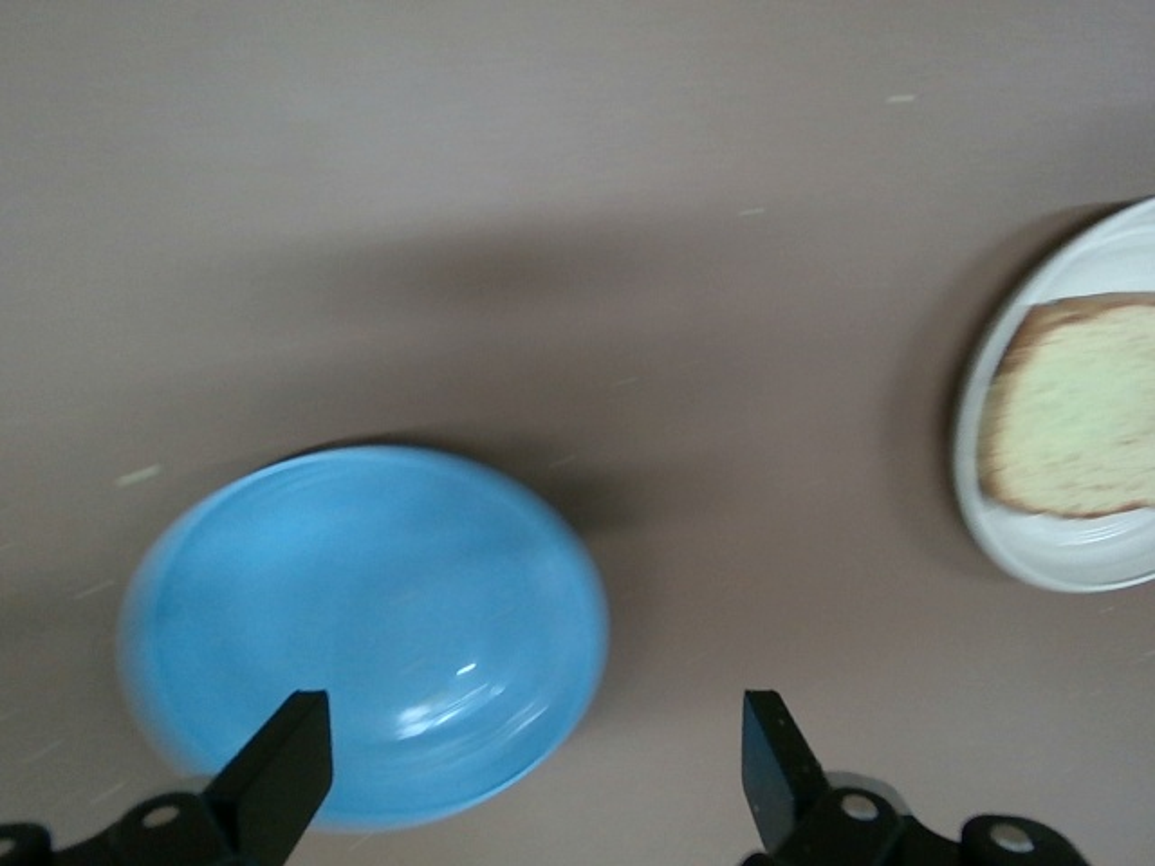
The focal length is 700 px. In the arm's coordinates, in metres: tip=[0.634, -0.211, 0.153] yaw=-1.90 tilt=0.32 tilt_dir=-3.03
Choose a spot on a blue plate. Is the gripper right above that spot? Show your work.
Blue plate: at (403, 581)
Spot straight below the gripper: (506, 446)
Offset right in the picture: about -0.052 m
Offset up in the picture: about -0.060 m
Picture right, in the arm's axes = (cos(yaw), sin(yaw)) = (cos(-1.90), sin(-1.90)) = (-0.323, -0.946)
Picture up, in the arm's axes = (-sin(yaw), cos(yaw)) = (0.946, -0.323)
Move = offset right * picture right + offset up * picture up = -0.052 * (-0.323, -0.946) + (-0.060) * (0.946, -0.323) = (-0.040, 0.069) m
New position = tip + move = (0.634, -0.211) + (-0.040, 0.069) = (0.594, -0.142) m
Length of the move = sqrt((-0.040)^2 + 0.069^2) = 0.080 m
Lined up (within 0.02 m)? 0.080 >= 0.02, so no
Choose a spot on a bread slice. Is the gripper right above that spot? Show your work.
Bread slice: at (1069, 414)
Spot straight below the gripper: (506, 446)
Offset right in the picture: about 0.276 m
Offset up in the picture: about -0.002 m
Picture right, in the arm's axes = (cos(yaw), sin(yaw)) = (cos(-1.90), sin(-1.90)) = (-0.323, -0.946)
Picture up, in the arm's axes = (-sin(yaw), cos(yaw)) = (0.946, -0.323)
Move = offset right * picture right + offset up * picture up = 0.276 * (-0.323, -0.946) + (-0.002) * (0.946, -0.323) = (-0.091, -0.260) m
New position = tip + move = (0.634, -0.211) + (-0.091, -0.260) = (0.543, -0.471) m
Length of the move = sqrt((-0.091)^2 + (-0.260)^2) = 0.275 m
Lined up (within 0.02 m)? 0.275 >= 0.02, so no
